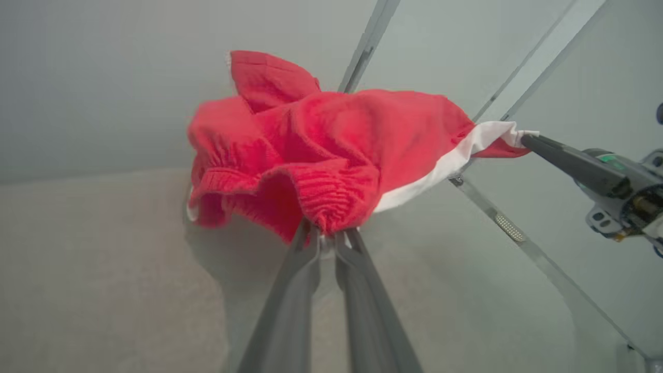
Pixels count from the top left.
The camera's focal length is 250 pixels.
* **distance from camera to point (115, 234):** 240 mm
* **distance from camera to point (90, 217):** 242 mm
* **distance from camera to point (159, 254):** 247 mm
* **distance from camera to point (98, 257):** 222 mm
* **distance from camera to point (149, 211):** 266 mm
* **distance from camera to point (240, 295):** 249 mm
